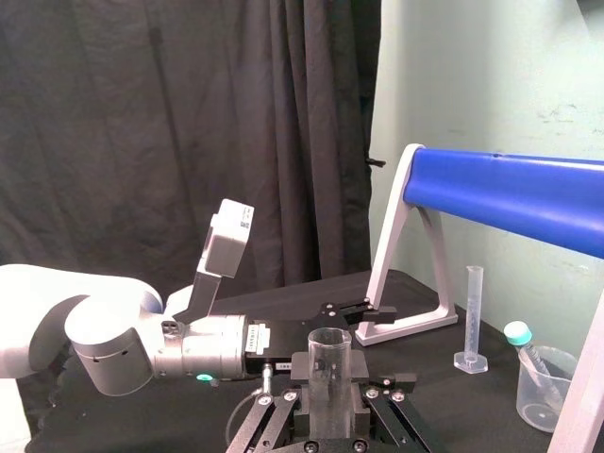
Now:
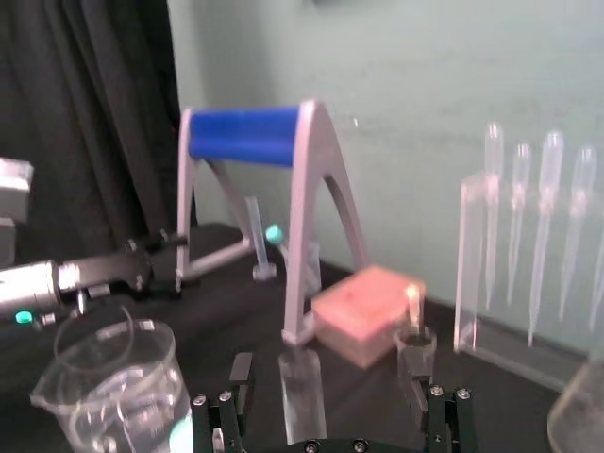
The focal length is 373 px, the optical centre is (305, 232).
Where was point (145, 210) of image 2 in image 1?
[321, 241]
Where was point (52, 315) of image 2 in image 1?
[229, 379]
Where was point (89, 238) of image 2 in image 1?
[260, 255]
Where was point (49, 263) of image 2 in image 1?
[242, 319]
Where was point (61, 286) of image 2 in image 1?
[248, 349]
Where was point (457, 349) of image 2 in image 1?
out of view
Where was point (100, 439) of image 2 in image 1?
out of view
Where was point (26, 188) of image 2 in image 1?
[244, 239]
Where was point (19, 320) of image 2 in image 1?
[199, 379]
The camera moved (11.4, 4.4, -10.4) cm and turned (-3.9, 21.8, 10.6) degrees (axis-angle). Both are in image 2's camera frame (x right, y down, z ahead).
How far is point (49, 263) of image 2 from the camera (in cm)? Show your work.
Match in image 1: (242, 319)
Lens distortion: small
Without the rotation = (242, 319) rotated by (3.9, -21.8, -10.6) degrees = (99, 328)
Shift in y = 328 − 263 = 65 px
Pixels from centre = 328 − 232 = 96 px
Depth = (focal length × move down − pixels from centre × move ahead) / shift = (373 × 4.4 − 96 × (-10.4)) / 65 = (1641.2 − (-998.4)) / 65 = 2639.6 / 65 = 40.6 cm
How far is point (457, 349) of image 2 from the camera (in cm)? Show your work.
Match in image 1: out of view, so can't triangulate
Depth ≈ 41.3 cm
